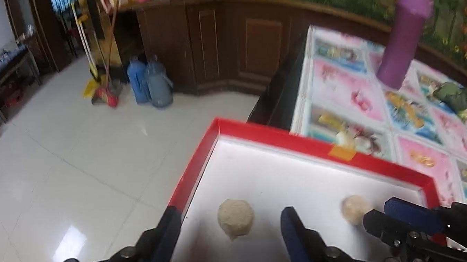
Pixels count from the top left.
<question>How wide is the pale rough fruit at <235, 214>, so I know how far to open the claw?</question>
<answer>roughly 3 cm</answer>
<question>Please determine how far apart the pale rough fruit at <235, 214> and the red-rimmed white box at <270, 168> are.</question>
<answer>roughly 6 cm</answer>
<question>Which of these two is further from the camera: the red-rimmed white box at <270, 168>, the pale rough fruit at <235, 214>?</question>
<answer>the red-rimmed white box</answer>
